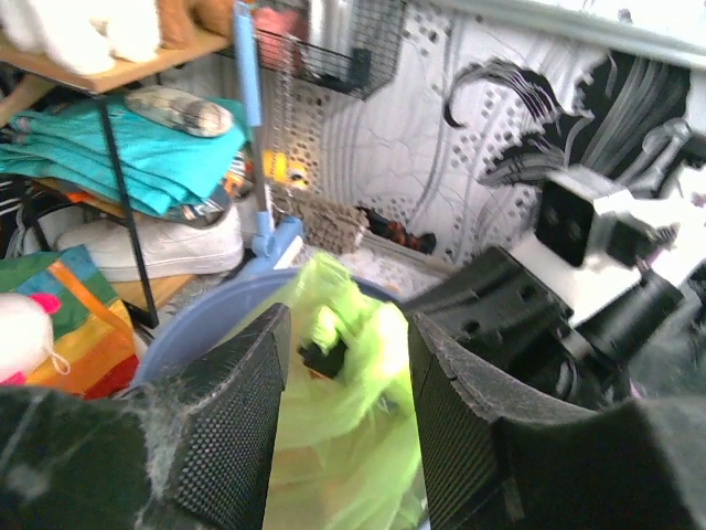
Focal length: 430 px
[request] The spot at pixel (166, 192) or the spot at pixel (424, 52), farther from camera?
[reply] The spot at pixel (424, 52).
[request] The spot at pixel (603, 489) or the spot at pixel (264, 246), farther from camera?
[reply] The spot at pixel (264, 246).
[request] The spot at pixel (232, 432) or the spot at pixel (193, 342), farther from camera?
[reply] The spot at pixel (193, 342).
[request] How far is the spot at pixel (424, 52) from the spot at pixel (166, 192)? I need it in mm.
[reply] 493 mm.
